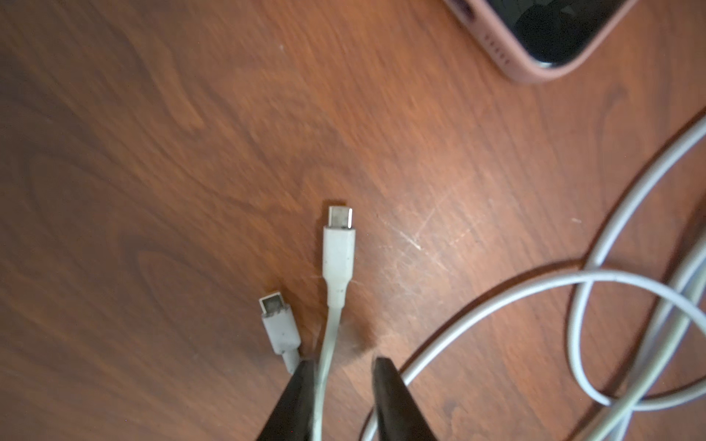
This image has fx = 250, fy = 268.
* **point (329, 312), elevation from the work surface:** 0.0 inches.
